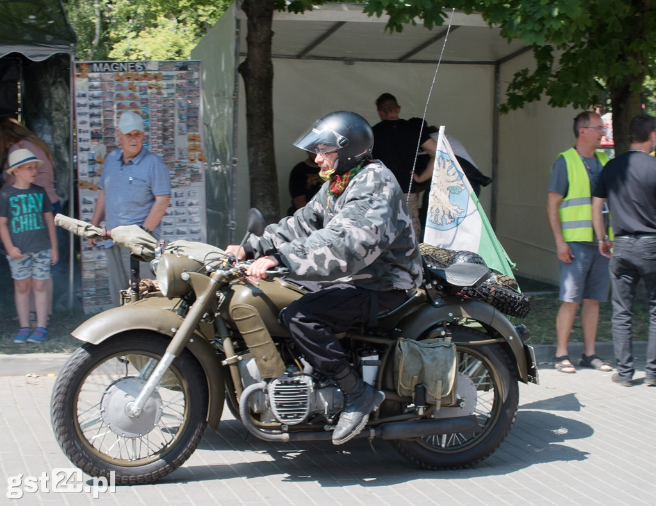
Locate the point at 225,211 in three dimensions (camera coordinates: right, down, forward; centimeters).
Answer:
(-98, -40, 762)

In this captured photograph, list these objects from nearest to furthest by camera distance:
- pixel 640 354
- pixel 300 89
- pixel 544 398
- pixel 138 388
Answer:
pixel 138 388
pixel 544 398
pixel 640 354
pixel 300 89

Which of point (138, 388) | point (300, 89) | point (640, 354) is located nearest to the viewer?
point (138, 388)

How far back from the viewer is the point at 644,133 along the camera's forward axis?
6.18 meters

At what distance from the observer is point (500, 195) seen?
35.8 feet

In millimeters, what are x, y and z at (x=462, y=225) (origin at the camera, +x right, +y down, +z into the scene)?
(907, -188, 5363)

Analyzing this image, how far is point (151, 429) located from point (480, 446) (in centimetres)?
180

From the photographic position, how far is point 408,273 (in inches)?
163

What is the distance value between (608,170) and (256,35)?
11.3 ft

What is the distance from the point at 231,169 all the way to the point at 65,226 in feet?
10.4

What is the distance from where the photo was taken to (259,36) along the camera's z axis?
7484 mm

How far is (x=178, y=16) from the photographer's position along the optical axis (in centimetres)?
1659

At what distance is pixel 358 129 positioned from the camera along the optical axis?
3996 mm

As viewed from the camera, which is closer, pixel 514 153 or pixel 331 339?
pixel 331 339

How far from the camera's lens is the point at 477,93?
10570mm

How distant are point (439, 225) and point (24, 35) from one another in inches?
164

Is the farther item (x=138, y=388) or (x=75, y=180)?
(x=75, y=180)

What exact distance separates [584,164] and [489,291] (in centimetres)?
262

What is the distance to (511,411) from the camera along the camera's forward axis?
174 inches

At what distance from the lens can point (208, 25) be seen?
38.2 feet

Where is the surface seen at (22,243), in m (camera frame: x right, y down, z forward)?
(-2.65, -0.09, 6.87)

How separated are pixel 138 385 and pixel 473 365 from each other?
182 cm

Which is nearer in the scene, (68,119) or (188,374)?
(188,374)
